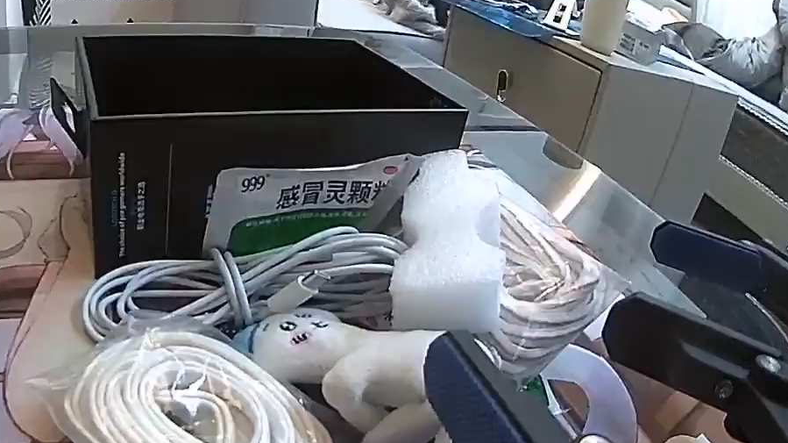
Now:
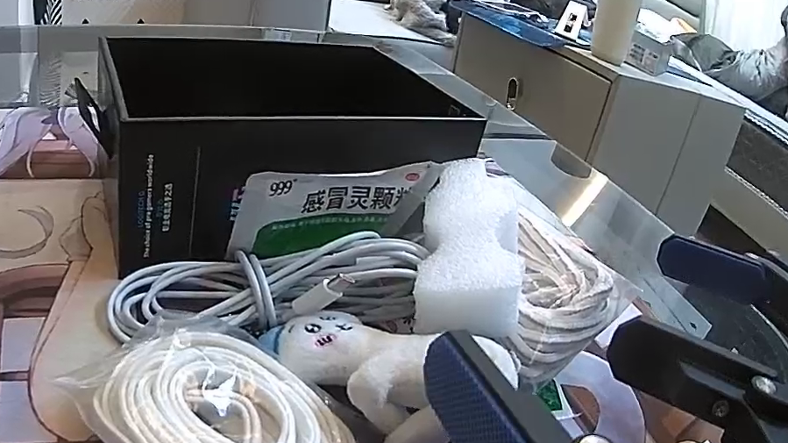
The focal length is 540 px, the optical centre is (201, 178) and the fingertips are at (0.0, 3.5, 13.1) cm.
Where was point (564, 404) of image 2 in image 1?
[552, 400]
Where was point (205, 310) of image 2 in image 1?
[178, 310]
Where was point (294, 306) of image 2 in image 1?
[269, 304]
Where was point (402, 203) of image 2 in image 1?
[380, 196]
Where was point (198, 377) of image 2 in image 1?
[168, 378]
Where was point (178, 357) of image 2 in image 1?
[149, 358]
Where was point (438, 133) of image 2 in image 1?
[419, 126]
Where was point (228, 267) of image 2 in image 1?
[203, 265]
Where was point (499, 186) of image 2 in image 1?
[481, 178]
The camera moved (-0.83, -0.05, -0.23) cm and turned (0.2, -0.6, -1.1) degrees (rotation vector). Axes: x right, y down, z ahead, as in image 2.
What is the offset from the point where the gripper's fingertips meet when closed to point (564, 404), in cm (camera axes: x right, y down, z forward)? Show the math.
Match in image 1: (552, 400)
Lens distortion: too large to triangulate
Depth ≈ 15.7 cm
Right of the camera ≈ 13.8 cm
Down from the camera ≈ 8.6 cm
Offset = (right, down, depth) - fingertips = (13.8, 8.6, 15.7) - (0.0, 3.5, 13.1) = (13.8, 5.1, 2.6) cm
Between the fingers? no
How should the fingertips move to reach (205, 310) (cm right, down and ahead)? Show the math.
Match in image 1: (178, 310)
Lens distortion: small
Corrected for the turn = (178, 310) rotated by (-0.2, 0.6, 1.1) degrees = (181, 312)
Shift in x = 181 - 205 = -24 px
Pixels from centre = 181 - 201 = -20 px
Depth = (focal length × move right - pixels from centre × move ahead) / shift = (540 × (-0.83) - (-20) × (-0.23)) / (-24) = (-448.2 - 4.6) / (-24) = -452.8 / (-24) = 18.9 cm
Right of the camera = (x - centre x) × depth / focal length = (205 - 201) × 18.9 / 540 = 0.1 cm
Down from the camera = (y - centre y) × depth / focal length = (310 - 178) × 18.9 / 540 = 4.6 cm
Offset = (right, down, depth) - fingertips = (0.1, 4.6, 18.9) - (0.0, 3.5, 13.1) = (0.1, 1.1, 5.8) cm
Between the fingers? no
